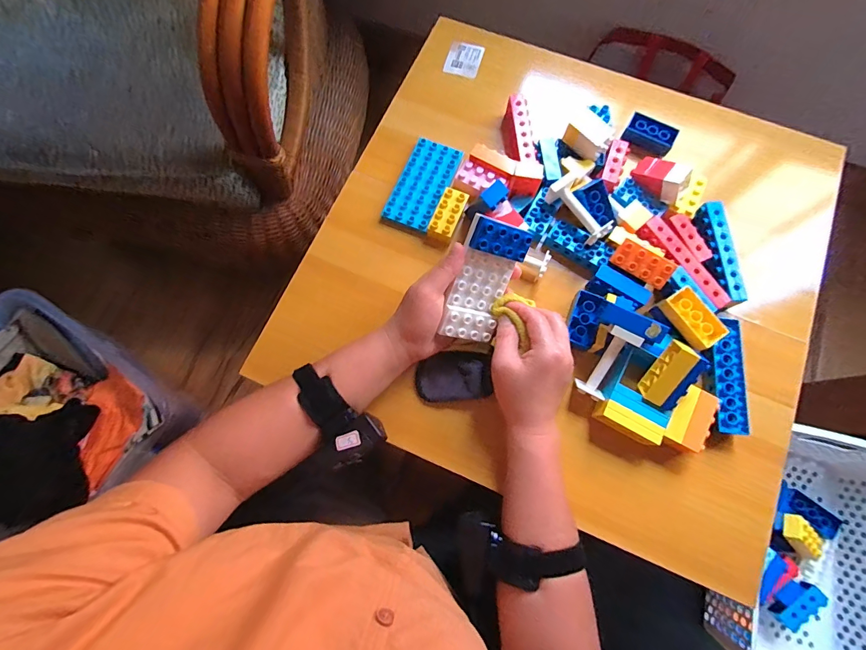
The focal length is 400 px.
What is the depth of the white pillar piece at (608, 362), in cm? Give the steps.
Endpoints: (629, 331), (587, 394)
True size: about 8.0 cm
Size in pixels = sqrt((629 - 587)^2 + (394 - 331)^2) = 76 px
Depth = focal length * true size / size in pixels = 400 * 8.0 / 76 = 42.1 cm
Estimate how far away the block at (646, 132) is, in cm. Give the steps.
Endpoints: (627, 124), (672, 146)
True size: about 6.6 cm
Size in pixels = sqrt((672 - 627)^2 + (146 - 124)^2) = 50 px
Depth = focal length * true size / size in pixels = 400 * 6.6 / 50 = 52.8 cm
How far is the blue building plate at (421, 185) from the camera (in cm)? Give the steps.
Endpoints: (443, 144), (401, 227)
True size: about 12.0 cm
Size in pixels = sqrt((443 - 401)^2 + (227 - 144)^2) = 93 px
Depth = focal length * true size / size in pixels = 400 * 12.0 / 93 = 51.6 cm
